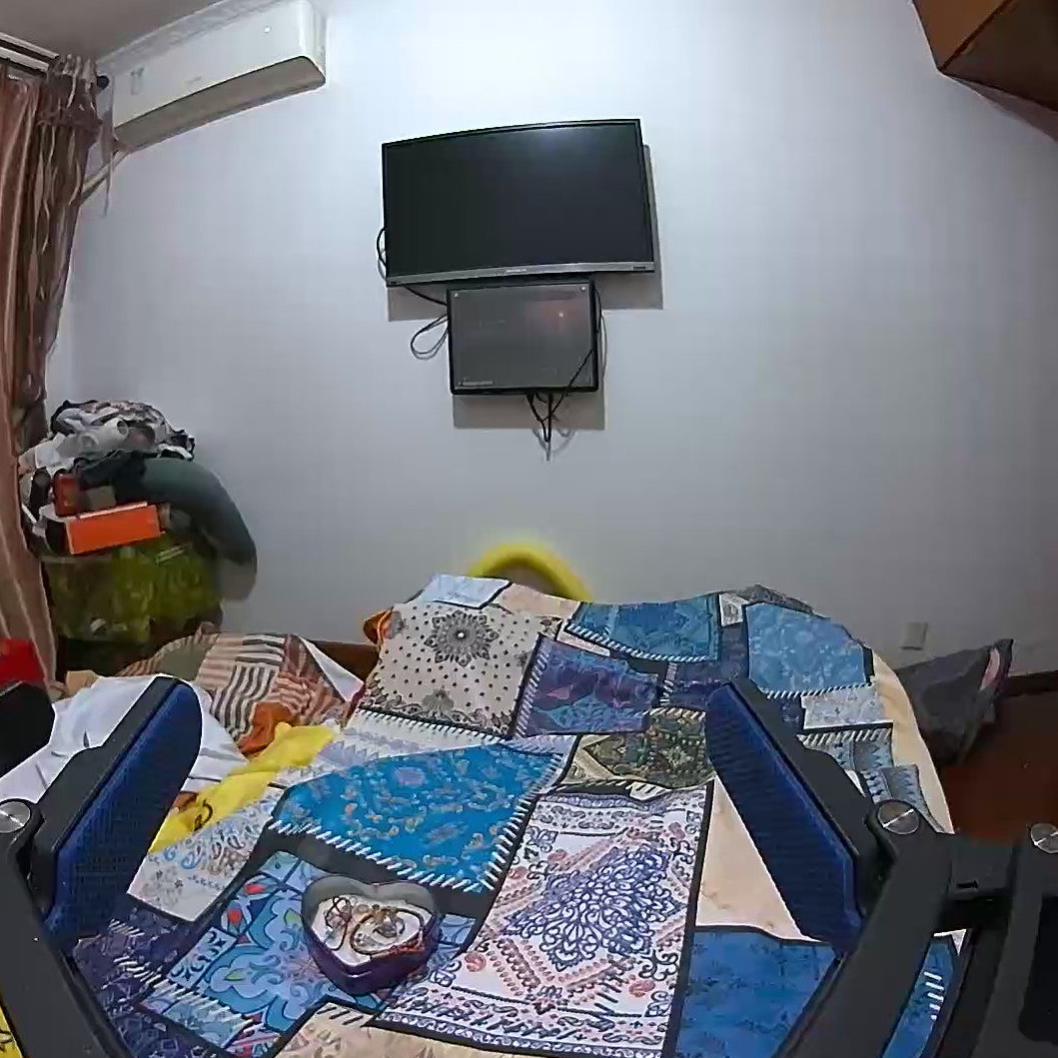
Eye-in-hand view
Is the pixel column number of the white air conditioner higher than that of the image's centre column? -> No.
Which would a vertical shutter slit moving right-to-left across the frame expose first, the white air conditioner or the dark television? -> The dark television.
